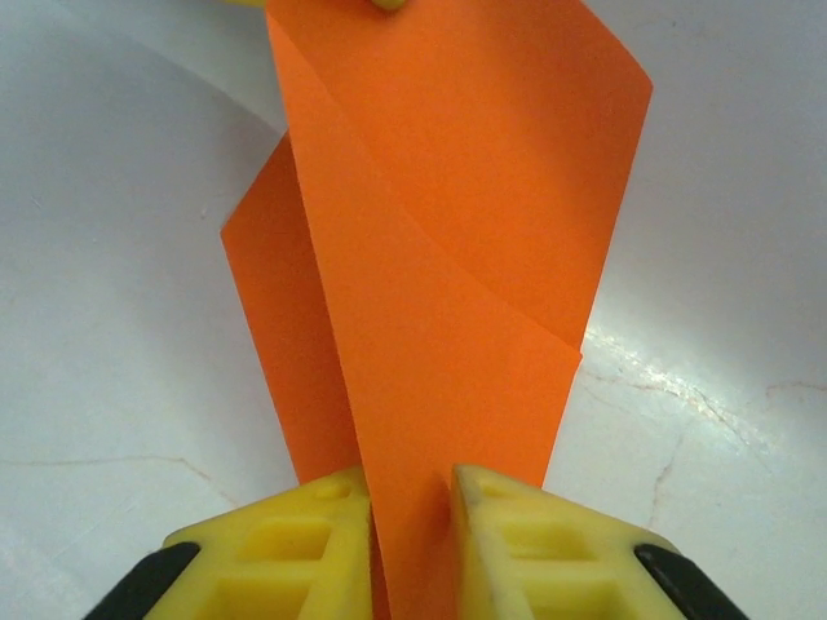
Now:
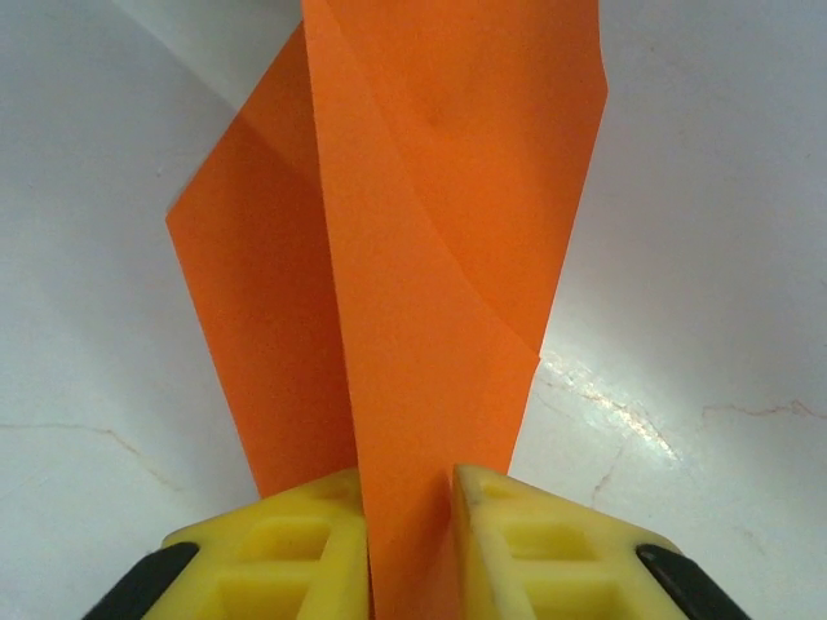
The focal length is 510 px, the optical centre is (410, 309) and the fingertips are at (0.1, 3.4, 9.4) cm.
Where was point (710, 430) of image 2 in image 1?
[777, 411]
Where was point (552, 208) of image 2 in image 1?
[585, 205]
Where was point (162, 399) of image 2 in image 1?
[228, 425]
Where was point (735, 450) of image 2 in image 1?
[808, 429]
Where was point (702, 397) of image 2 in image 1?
[765, 376]
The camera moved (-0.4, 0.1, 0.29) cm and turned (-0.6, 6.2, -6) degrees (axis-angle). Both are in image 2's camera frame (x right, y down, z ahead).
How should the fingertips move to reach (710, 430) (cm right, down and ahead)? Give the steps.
In image 1: (777, 411)
Lens distortion: small, but the shift is too small to rely on once the turn is undone
Depth by eye ≈ 12.9 cm
Right of the camera = (x - centre x) · depth / focal length = (710 - 410) · 12.9 / 510 = 7.6 cm
Down from the camera = (y - centre y) · depth / focal length = (430 - 309) · 12.9 / 510 = 3.1 cm
Offset = (right, down, depth) - fingertips = (7.6, 3.1, 12.9) - (0.1, 3.4, 9.4) = (7.5, -0.3, 3.5) cm
Between the fingers? no
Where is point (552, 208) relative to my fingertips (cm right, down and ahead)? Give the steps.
In image 1: (585, 205)
Lens distortion: small
Corrected for the turn = (585, 205) rotated by (0.6, -6.2, 6) degrees = (535, 218)
Shift in x = 535 - 552 = -17 px
Pixels from centre = 535 - 410 = 125 px
Depth = (focal length · move right - pixels from centre · move ahead) / shift = (510 · (-0.4) - 125 · 0.29) / (-17) = (-204 - 36.25) / (-17) = -240.25 / (-17) = 14.1 cm
Right of the camera = (x - centre x) · depth / focal length = (552 - 410) · 14.1 / 510 = 3.9 cm
Down from the camera = (y - centre y) · depth / focal length = (208 - 309) · 14.1 / 510 = -2.8 cm
Offset = (right, down, depth) - fingertips = (3.9, -2.8, 14.1) - (0.1, 3.4, 9.4) = (3.8, -6.2, 4.7) cm
Between the fingers? no
